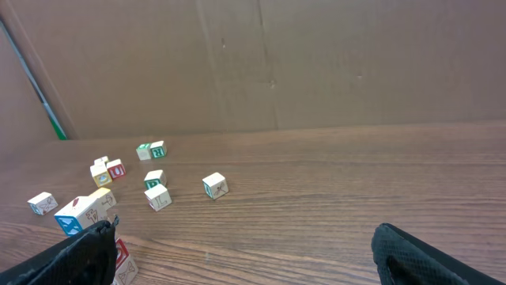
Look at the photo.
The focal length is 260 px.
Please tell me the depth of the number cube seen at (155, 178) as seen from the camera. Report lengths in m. The camera is 0.48 m from the number cube seen at (155, 178).
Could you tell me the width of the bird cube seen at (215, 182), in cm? 4 cm, roughly.
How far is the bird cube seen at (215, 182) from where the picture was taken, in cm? 43 cm.
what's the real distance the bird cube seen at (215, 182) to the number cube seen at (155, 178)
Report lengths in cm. 13 cm or so.
